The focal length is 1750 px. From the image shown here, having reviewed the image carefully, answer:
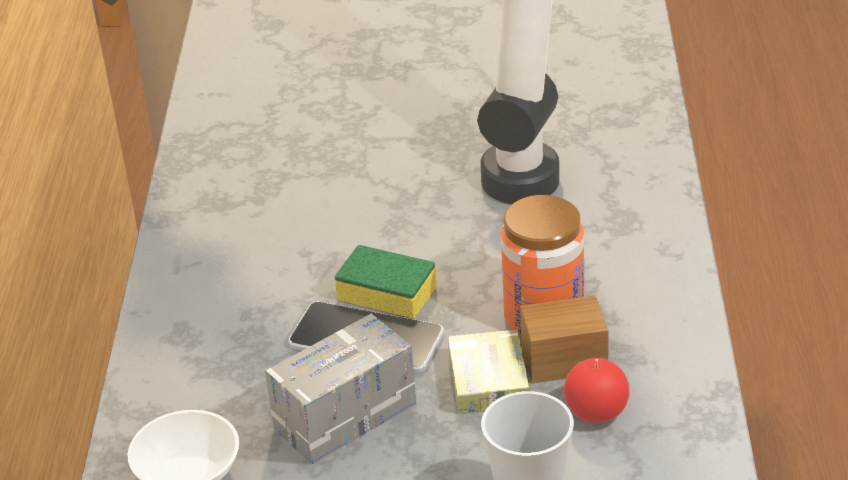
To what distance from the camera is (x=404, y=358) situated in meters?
1.684

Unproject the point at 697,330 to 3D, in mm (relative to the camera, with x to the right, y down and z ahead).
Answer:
(281, 93, 1792)

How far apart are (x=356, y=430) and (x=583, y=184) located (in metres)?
0.472

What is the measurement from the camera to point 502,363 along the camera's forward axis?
1.731m

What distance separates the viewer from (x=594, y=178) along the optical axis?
2.012 meters

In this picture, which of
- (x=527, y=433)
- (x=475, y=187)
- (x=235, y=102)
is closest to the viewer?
(x=527, y=433)

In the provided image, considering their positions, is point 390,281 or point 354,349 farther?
point 390,281

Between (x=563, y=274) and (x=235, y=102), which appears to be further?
(x=235, y=102)

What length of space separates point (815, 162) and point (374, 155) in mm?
1713

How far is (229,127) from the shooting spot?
2.140 m

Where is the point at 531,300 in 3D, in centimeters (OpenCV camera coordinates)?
(10.8, 6.1, 175.9)

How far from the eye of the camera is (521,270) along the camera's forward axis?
174.1cm

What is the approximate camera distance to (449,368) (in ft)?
5.802

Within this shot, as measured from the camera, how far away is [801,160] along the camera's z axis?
11.700 feet

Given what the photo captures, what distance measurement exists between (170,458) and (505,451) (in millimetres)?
351

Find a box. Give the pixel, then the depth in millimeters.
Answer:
(341,387), 1645 millimeters

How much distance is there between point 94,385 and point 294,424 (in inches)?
40.73

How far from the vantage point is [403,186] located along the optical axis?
2.022m
